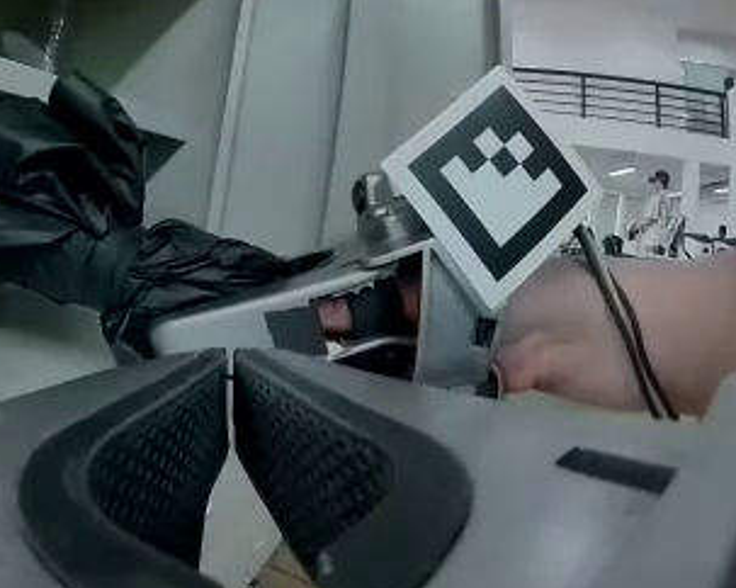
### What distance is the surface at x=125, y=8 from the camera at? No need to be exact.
It's about 0.27 meters away.

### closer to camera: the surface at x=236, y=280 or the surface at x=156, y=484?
The nearer one is the surface at x=156, y=484.

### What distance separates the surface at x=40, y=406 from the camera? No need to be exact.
Roughly 0.06 meters from the viewpoint.

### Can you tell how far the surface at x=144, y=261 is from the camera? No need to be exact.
Roughly 0.15 meters.

